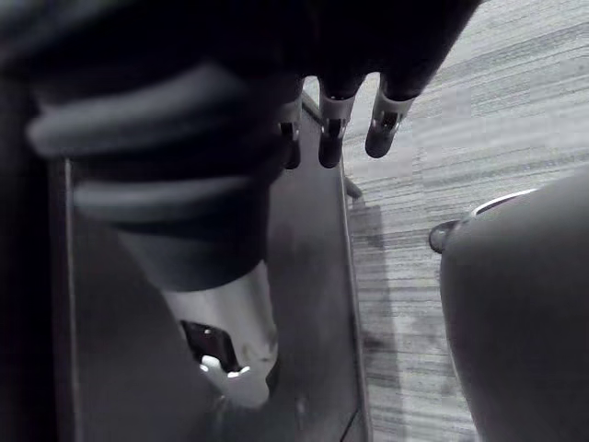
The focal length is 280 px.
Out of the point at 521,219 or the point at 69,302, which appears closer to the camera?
the point at 69,302

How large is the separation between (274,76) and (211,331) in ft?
0.178

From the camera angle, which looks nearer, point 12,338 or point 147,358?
point 12,338

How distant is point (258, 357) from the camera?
0.076 meters

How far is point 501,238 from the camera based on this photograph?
0.586ft

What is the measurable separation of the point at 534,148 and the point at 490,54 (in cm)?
22.2

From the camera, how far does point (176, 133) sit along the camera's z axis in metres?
0.045

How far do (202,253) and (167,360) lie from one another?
0.310 feet

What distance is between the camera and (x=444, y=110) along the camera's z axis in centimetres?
60.9

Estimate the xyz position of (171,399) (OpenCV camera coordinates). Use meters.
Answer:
(-0.052, 0.076, 0.124)

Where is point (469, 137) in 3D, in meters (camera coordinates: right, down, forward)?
(0.384, -0.195, 0.582)

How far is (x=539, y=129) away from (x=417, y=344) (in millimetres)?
489

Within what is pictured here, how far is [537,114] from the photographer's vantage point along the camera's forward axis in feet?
1.732

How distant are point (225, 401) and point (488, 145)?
2.178ft

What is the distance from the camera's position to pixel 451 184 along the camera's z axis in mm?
591

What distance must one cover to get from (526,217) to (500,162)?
491 mm

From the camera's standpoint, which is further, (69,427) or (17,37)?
(69,427)

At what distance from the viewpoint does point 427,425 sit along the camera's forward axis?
22.39 inches

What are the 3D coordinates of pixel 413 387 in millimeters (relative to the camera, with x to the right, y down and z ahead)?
(270, 335, 589)

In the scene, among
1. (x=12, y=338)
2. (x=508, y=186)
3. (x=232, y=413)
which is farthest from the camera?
(x=508, y=186)

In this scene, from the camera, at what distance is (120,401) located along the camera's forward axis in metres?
0.107

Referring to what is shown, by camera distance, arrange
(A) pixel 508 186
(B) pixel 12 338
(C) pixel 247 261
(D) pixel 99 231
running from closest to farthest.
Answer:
(C) pixel 247 261
(B) pixel 12 338
(D) pixel 99 231
(A) pixel 508 186

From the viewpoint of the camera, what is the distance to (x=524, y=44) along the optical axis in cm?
54.7
